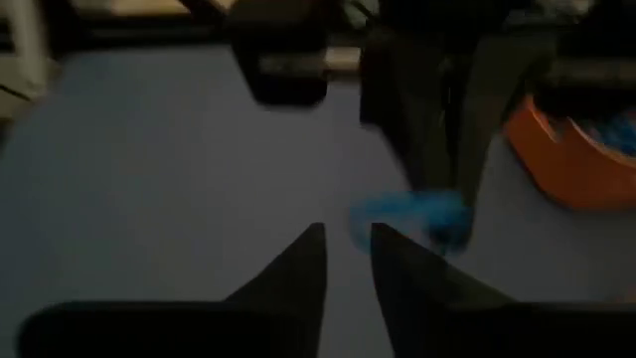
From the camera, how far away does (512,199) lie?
0.971 feet

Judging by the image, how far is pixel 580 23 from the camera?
130mm

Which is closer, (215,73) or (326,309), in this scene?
(326,309)

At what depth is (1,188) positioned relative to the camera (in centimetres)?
31.3

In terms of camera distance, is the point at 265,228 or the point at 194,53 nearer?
the point at 265,228

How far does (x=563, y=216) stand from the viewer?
284 millimetres

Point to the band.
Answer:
[409, 211]

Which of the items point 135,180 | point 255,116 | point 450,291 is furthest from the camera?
point 255,116

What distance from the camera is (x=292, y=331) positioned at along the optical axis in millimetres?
47

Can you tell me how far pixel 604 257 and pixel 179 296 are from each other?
1.120 ft

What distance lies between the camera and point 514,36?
0.12 m

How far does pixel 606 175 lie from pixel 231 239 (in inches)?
11.76

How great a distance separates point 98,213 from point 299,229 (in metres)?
0.19

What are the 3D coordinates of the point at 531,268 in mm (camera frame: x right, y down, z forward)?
(169, 70, 256)

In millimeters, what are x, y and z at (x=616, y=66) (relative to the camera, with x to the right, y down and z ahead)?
(124, -48, 133)

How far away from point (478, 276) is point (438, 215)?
17.8cm

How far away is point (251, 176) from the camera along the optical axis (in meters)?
0.32

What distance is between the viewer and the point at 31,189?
0.31 metres
